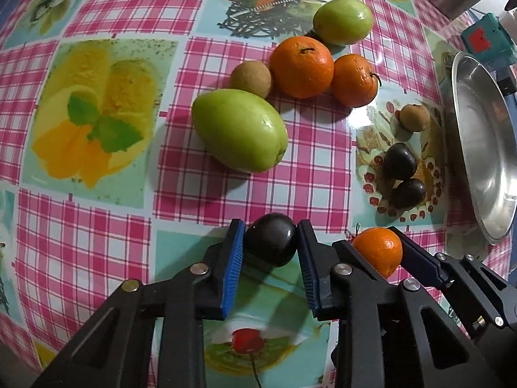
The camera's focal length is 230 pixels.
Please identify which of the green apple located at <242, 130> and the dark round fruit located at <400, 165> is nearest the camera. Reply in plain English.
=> Depth-wise, of the green apple located at <242, 130> and the dark round fruit located at <400, 165>, the nearer is the green apple.
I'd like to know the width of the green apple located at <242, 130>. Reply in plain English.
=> The real width of the green apple located at <242, 130> is roughly 4 centimeters.
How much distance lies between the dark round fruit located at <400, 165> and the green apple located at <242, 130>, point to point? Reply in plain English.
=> The segment joining the dark round fruit located at <400, 165> and the green apple located at <242, 130> has a length of 11 centimeters.
